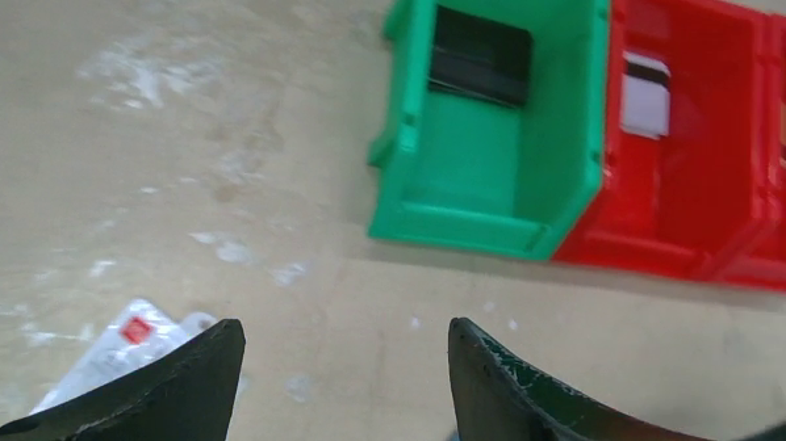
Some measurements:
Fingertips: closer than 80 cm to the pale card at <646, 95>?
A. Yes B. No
A. Yes
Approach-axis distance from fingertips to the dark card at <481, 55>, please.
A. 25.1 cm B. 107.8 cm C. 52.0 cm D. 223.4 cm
A. 25.1 cm
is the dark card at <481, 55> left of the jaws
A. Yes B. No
B. No
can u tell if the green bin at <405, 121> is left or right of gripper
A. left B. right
B. right
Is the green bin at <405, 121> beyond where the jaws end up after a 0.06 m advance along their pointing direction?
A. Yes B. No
A. Yes
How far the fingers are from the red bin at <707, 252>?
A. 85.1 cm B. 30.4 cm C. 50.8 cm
B. 30.4 cm
